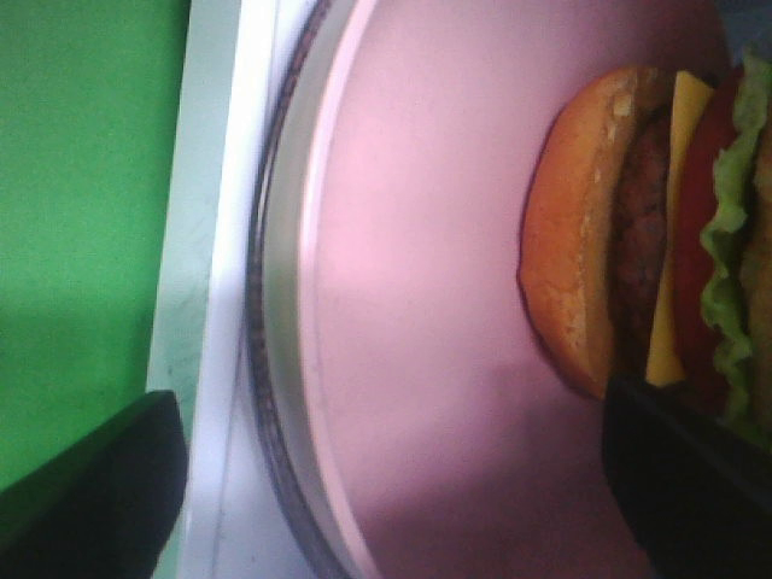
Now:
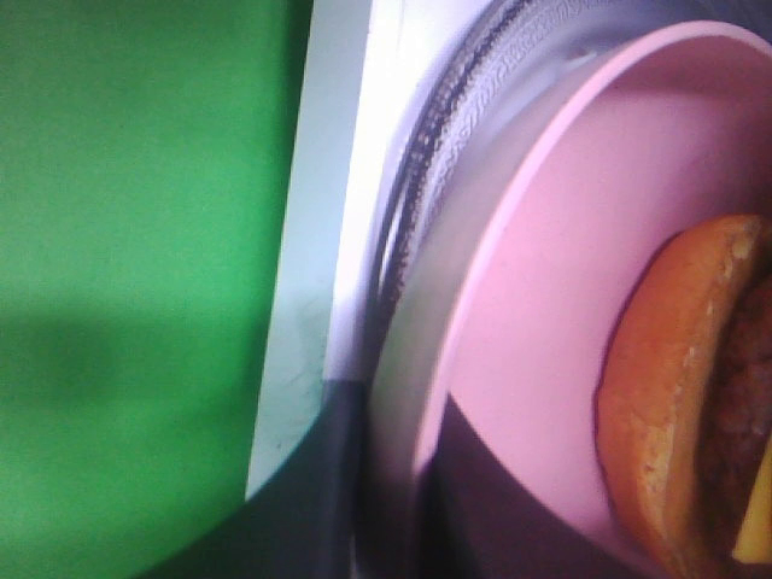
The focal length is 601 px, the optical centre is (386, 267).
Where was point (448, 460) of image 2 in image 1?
on the gripper
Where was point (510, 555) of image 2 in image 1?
on the gripper
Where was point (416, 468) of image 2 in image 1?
moved
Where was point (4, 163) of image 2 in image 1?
out of view
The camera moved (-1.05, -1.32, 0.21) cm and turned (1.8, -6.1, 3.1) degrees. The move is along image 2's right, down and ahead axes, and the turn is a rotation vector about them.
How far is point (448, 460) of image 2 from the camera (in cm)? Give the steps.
Match in image 1: it moves with the camera, so can't triangulate
Depth ≈ 8.7 cm
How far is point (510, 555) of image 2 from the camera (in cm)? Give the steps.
Match in image 1: it moves with the camera, so can't triangulate
Depth ≈ 6.4 cm
